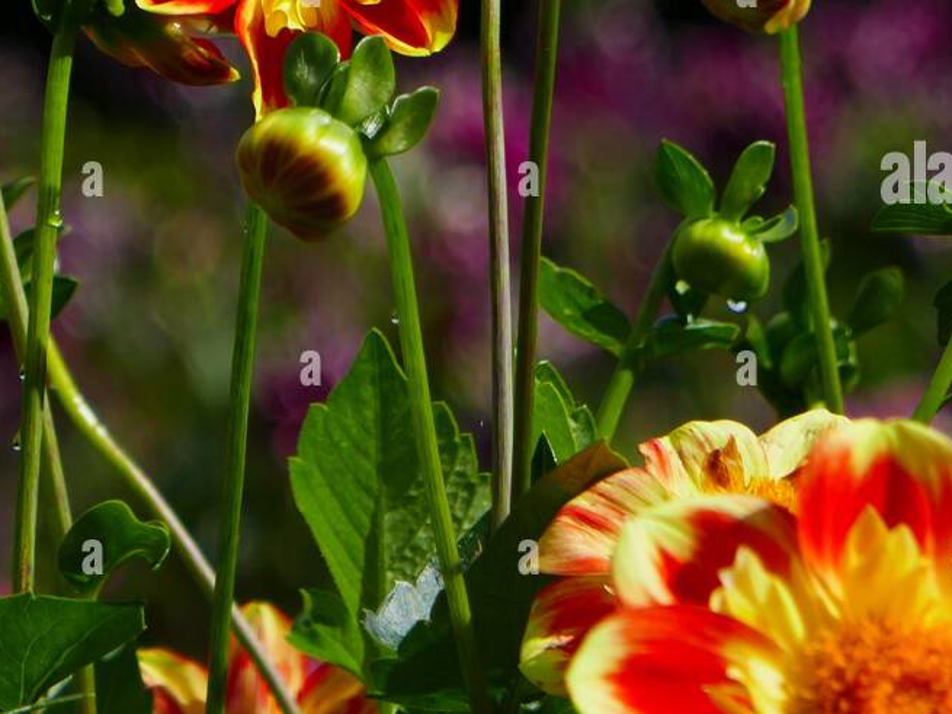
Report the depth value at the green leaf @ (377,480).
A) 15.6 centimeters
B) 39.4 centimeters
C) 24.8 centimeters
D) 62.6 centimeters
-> D)
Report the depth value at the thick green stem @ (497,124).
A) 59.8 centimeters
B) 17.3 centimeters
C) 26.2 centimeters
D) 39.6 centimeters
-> A)
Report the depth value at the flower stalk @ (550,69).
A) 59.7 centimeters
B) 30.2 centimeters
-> A)
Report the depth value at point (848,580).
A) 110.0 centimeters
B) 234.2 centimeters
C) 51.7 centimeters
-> C)
